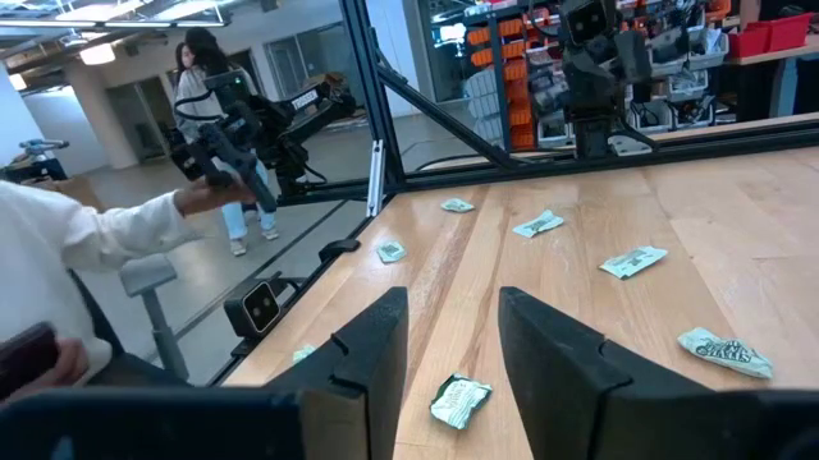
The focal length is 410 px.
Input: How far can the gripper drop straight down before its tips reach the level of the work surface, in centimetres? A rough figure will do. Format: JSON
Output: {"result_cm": 18}
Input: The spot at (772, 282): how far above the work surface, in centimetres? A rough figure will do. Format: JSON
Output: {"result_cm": 0}
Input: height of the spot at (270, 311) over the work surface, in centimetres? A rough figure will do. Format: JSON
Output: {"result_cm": 2}
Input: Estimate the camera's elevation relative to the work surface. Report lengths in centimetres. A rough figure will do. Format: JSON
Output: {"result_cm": 24}
